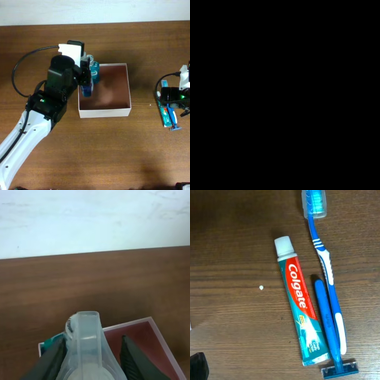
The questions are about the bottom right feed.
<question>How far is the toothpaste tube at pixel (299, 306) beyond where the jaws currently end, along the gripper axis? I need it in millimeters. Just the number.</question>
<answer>105</answer>
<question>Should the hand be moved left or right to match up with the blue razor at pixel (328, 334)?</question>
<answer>right</answer>
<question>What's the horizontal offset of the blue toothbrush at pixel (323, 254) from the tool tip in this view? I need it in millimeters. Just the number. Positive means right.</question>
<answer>+26</answer>
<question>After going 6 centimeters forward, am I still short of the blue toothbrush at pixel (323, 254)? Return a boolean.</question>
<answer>True</answer>
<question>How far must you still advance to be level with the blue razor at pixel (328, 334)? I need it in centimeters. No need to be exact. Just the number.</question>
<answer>10</answer>
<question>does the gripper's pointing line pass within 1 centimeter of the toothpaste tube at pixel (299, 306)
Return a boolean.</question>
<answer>False</answer>
